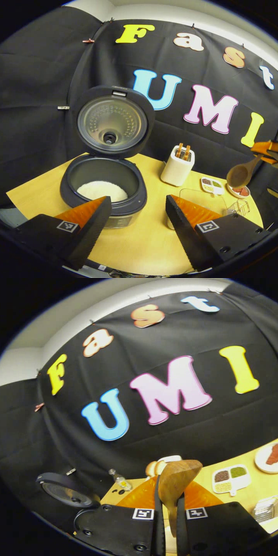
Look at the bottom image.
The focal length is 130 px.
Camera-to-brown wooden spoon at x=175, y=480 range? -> 8.0 cm
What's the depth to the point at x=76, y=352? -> 71.9 cm
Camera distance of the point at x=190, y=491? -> 8.3 cm
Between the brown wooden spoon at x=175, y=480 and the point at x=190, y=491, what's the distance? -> 2.6 cm
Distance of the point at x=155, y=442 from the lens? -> 68.0 cm
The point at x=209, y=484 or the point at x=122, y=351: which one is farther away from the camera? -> the point at x=122, y=351
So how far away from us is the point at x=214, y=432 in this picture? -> 56.0 cm
